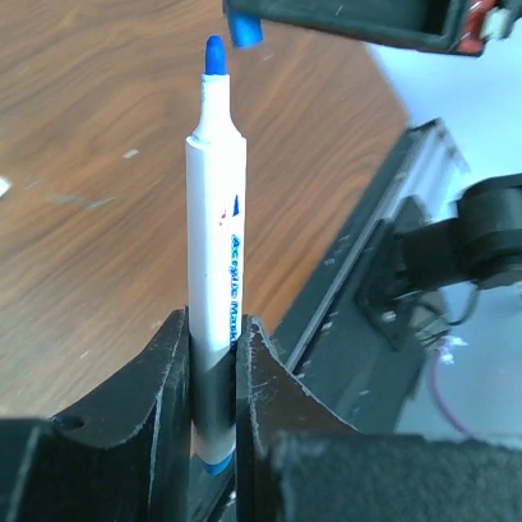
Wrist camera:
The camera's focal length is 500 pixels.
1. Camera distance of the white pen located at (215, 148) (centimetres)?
I'd say 9.7 cm.
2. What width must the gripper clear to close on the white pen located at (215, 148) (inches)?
I'd estimate 0.5 in.
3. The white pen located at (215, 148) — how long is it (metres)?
0.104 m.
